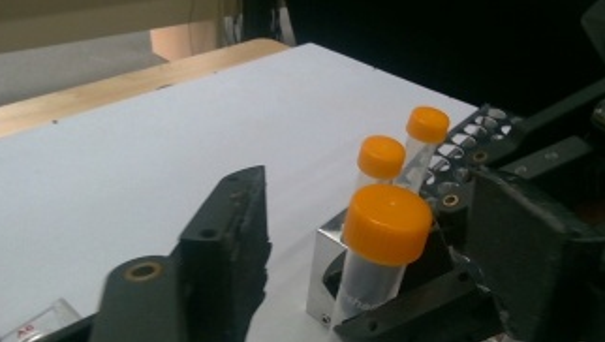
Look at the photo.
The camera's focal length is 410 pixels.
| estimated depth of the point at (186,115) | 0.449 m |
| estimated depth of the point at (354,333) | 0.108 m |
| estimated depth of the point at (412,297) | 0.108 m |
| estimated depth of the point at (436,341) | 0.107 m |
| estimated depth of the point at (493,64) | 1.036 m |
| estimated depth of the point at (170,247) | 0.294 m |
